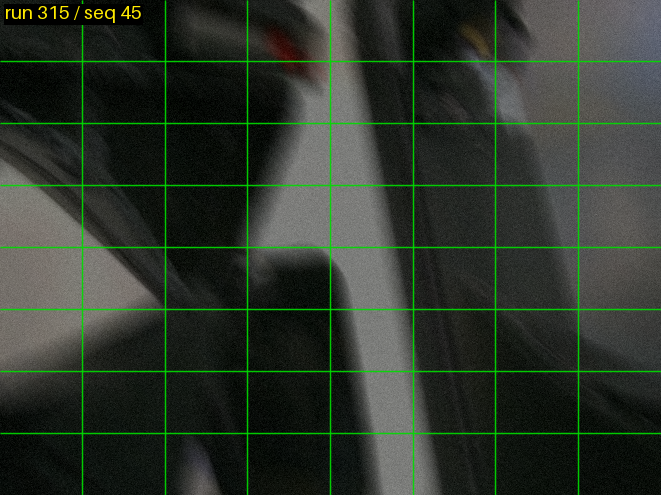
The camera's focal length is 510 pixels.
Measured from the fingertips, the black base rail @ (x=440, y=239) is 30.6 cm away.
